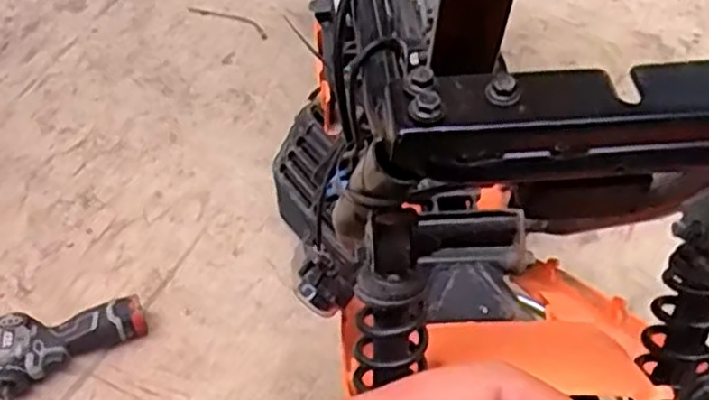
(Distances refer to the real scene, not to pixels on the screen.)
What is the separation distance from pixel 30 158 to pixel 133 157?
0.174 metres

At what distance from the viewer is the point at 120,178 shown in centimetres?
117.7

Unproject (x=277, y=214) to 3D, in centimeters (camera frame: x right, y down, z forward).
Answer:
(-12.0, 2.3, 111.7)

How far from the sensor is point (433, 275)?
0.691 metres

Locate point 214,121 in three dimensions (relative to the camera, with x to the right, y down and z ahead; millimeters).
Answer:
(-253, -140, 1292)

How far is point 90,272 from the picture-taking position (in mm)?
1032

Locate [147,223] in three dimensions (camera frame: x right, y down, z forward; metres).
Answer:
(-0.325, 0.037, 1.113)

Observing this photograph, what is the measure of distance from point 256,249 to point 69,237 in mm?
286

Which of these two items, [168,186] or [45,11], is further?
[45,11]

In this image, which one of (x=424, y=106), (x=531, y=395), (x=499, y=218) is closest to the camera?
(x=531, y=395)

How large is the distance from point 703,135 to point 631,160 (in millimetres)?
31

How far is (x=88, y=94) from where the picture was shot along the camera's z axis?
52.16 inches

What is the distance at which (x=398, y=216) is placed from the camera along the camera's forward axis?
41.6cm

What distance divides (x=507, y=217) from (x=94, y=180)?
0.734 m

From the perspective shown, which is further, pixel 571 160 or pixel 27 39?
pixel 27 39

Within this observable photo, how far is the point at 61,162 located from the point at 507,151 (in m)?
1.029

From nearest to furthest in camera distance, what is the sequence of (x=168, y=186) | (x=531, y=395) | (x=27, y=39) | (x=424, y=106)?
(x=531, y=395), (x=424, y=106), (x=168, y=186), (x=27, y=39)

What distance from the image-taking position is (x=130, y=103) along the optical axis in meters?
1.318

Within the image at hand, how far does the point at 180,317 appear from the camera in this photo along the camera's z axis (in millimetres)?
989

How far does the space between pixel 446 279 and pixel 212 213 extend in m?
0.540

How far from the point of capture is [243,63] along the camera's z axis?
4.664ft

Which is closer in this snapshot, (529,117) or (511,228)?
(529,117)

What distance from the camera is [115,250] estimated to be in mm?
1067
